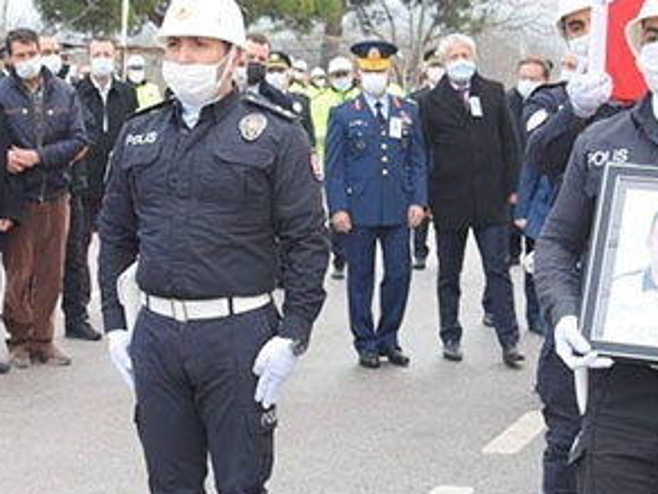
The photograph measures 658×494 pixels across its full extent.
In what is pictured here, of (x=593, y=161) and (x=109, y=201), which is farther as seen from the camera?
(x=109, y=201)

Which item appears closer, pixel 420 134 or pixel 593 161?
pixel 593 161

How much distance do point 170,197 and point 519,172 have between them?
6.81m

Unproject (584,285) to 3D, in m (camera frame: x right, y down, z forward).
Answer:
(0.67, 0.10, 4.36)

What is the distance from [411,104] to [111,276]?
5.98 m

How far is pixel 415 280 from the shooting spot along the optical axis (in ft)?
51.5

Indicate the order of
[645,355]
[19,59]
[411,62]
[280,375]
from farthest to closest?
[411,62] → [19,59] → [280,375] → [645,355]

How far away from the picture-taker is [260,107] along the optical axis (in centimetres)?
538

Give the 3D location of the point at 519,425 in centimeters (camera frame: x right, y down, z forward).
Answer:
(105, 98, 911)

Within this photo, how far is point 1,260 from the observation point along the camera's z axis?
11599 millimetres

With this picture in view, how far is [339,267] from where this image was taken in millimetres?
16074

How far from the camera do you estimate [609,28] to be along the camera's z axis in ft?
17.6

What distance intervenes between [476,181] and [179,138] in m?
6.09

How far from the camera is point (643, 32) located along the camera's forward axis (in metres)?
4.53

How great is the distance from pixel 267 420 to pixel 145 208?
0.80m

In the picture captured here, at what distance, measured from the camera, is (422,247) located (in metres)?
16.8

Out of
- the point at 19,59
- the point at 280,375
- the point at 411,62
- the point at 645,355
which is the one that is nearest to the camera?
the point at 645,355

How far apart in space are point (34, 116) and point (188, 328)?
5.83 m

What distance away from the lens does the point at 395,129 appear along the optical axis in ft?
36.6

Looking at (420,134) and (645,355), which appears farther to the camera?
(420,134)

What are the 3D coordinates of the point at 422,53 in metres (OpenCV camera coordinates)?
(2.39, -4.95, 42.18)

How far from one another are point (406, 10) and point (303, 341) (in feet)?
135

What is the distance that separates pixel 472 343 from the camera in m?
11.9
